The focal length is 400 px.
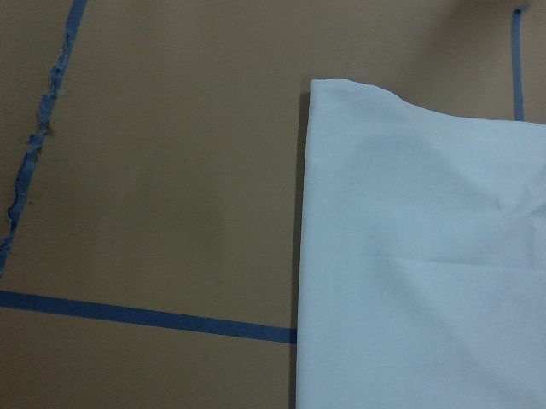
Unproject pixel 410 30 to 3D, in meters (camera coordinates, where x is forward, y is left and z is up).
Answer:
(0.374, -0.130, 0.167)

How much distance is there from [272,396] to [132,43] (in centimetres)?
28.5

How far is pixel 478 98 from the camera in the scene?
0.369m

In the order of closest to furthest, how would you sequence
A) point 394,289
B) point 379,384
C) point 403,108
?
point 379,384 → point 394,289 → point 403,108

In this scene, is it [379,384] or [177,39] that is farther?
[177,39]

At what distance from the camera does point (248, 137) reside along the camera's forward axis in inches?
12.37

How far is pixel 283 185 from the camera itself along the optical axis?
1.017 feet

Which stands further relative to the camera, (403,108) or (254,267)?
(403,108)

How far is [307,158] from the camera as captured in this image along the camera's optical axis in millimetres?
318

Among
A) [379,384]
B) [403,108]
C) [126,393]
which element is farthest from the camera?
[403,108]

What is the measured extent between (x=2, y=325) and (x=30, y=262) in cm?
4.2

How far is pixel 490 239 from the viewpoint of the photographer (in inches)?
13.11

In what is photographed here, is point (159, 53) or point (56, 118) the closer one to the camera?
point (56, 118)

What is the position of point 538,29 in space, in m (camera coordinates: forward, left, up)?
(0.407, -0.274, 0.184)

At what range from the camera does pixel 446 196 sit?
33.5 centimetres

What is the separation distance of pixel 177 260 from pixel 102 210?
0.062 meters

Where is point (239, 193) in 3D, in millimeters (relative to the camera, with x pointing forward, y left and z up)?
(301, 26, 10)

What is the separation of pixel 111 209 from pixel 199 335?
0.352 ft

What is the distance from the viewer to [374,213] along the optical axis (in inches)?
12.53

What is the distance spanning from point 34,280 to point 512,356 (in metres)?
0.355

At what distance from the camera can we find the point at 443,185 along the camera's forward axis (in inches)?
13.31

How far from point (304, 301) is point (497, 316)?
0.529 ft

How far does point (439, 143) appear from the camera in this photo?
13.70 inches
